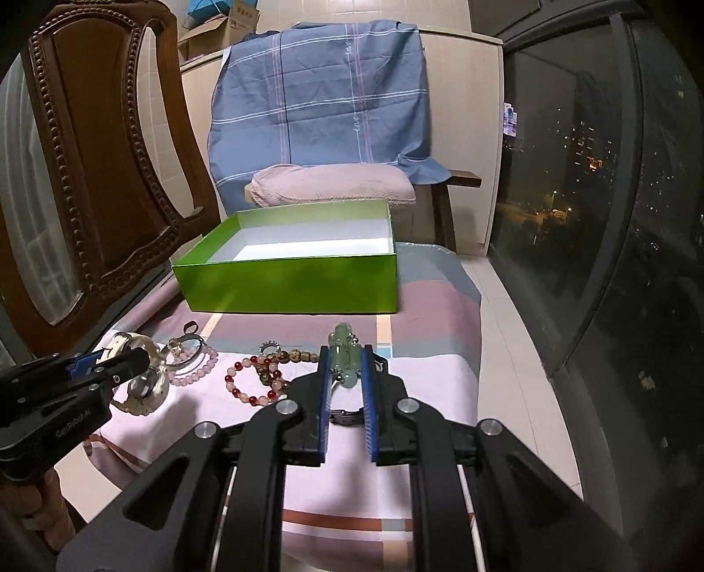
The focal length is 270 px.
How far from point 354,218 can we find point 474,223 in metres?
0.96

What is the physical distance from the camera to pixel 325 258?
0.871 ft

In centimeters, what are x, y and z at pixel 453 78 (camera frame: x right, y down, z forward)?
(43.9, -86.2, 81.8)

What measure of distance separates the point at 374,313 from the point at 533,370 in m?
0.71

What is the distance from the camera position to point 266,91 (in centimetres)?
89.5

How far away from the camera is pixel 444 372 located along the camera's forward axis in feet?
0.72

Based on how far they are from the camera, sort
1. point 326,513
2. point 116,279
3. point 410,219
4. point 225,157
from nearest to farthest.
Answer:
point 326,513
point 116,279
point 225,157
point 410,219

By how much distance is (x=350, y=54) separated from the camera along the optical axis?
0.80 metres

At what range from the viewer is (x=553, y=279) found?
2.298 feet

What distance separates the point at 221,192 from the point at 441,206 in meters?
0.87

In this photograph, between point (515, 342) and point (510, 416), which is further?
point (515, 342)

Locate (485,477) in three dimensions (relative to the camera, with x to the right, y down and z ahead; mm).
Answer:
(35, 49, 50)

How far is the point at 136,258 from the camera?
0.930ft

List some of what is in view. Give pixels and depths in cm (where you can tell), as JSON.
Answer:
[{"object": "watch", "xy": [141, 385], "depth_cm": 14.5}, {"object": "dark window", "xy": [594, 198]}, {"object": "pale green bead bracelet", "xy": [346, 354]}, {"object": "open green box", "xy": [291, 286], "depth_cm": 28.8}]

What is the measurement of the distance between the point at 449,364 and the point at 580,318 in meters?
0.60

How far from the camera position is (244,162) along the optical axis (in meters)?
0.97

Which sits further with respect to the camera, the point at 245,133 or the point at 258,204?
the point at 245,133

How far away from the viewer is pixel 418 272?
35.6 centimetres
